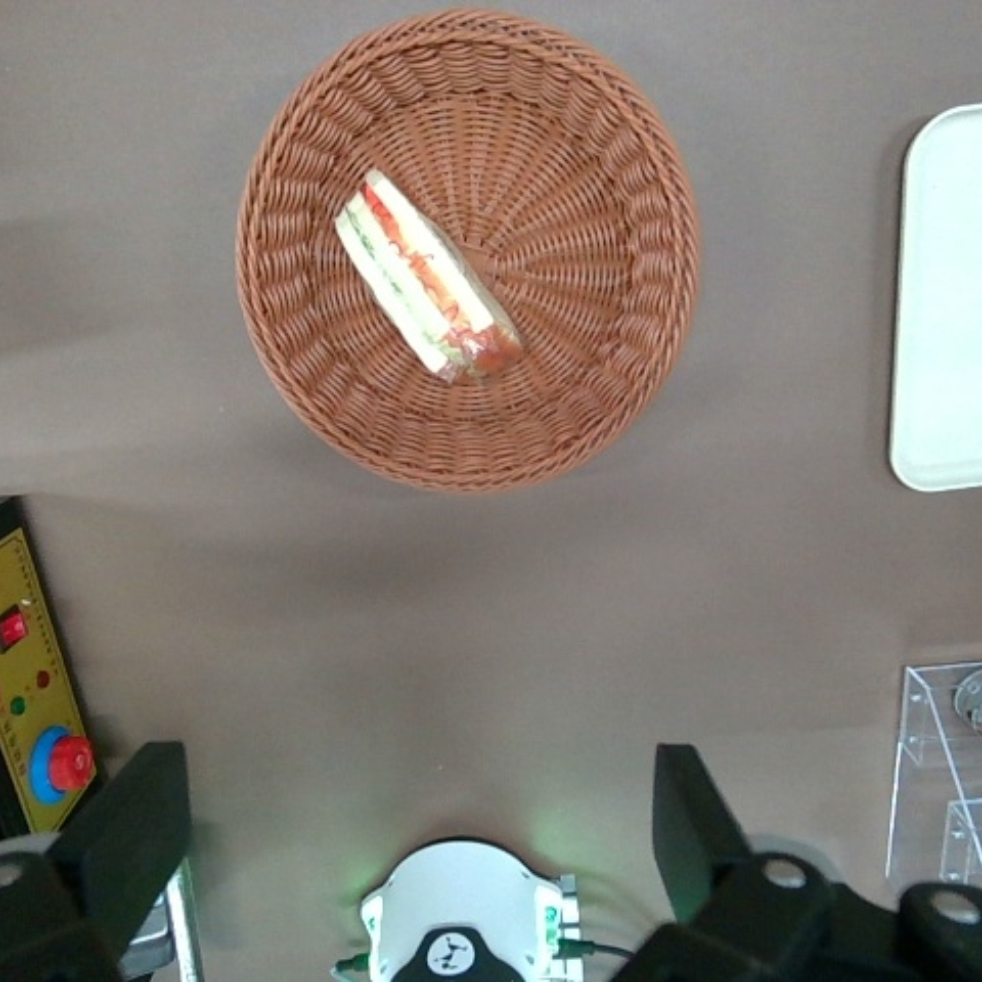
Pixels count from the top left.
Poking the sandwich so it drifts away from the red button near 13,627: left or right side, as the camera sees it? Left.
After a horizontal flip of the image, would the red button near 13,627 sit on the left side of the sandwich? No.
